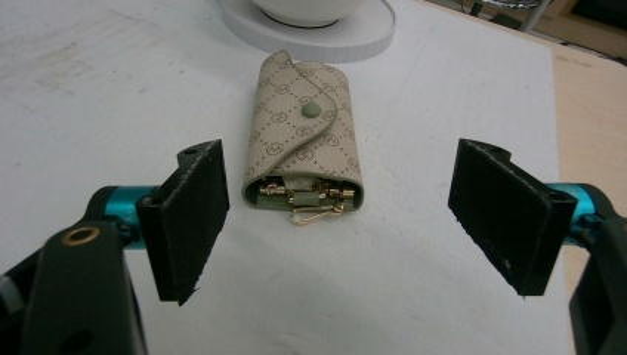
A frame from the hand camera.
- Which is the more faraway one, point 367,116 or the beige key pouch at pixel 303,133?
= point 367,116
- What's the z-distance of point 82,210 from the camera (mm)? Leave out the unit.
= 149
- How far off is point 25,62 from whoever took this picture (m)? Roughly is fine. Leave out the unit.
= 0.21
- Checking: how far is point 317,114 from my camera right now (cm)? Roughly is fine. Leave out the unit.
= 17
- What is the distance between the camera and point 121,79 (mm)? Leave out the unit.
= 215
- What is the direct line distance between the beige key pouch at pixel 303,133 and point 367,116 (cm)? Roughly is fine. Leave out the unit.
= 8
